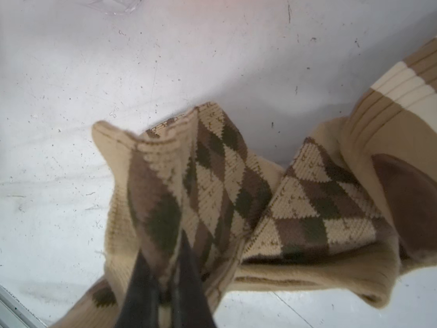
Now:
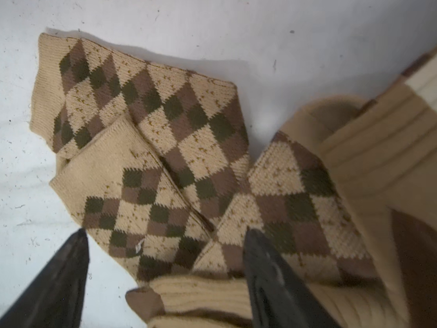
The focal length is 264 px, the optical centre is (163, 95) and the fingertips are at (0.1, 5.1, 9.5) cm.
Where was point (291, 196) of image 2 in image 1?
[323, 183]
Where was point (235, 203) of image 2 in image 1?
[285, 183]
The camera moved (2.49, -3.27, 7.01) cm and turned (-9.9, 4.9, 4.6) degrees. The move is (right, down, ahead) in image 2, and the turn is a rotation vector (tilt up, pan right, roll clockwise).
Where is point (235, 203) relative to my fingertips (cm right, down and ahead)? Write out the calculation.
In image 1: (285, 183)
Lens distortion: small
Without the rotation = (285, 183) rotated by (9.9, -4.9, -4.6) degrees = (259, 124)
Disparity in y = 124 - 203 = -79 px
Pixels from centre = 124 - 95 = 29 px
Depth = (focal length · move down - pixels from centre · move ahead) / disparity = (264 · (-3.27) - 29 · 7.01) / (-79) = (-863.28 - 203.29) / (-79) = -1066.57 / (-79) = 13.5 cm
Right of the camera ≈ 3.7 cm
Down from the camera ≈ 5.2 cm
Offset = (right, down, depth) - fingertips = (3.7, 5.2, 13.5) - (0.1, 5.1, 9.5) = (3.6, 0.1, 4.0) cm
Would closing now pinch that exact spot? no
